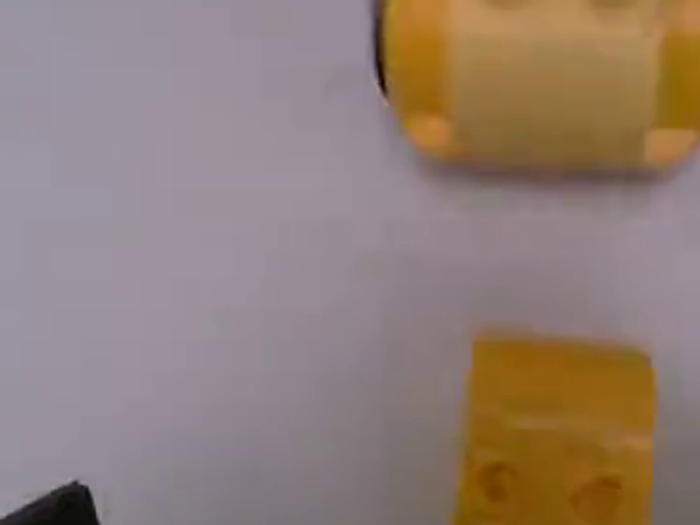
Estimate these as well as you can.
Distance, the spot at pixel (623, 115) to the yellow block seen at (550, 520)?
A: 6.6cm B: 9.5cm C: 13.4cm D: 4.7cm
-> A
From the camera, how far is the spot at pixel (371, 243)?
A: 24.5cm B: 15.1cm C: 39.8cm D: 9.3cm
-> B
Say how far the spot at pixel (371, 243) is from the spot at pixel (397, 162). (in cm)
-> 1.7cm
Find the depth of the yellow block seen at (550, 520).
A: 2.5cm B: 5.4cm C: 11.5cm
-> C
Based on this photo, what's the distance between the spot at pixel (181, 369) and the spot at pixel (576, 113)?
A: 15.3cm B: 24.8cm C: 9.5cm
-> C
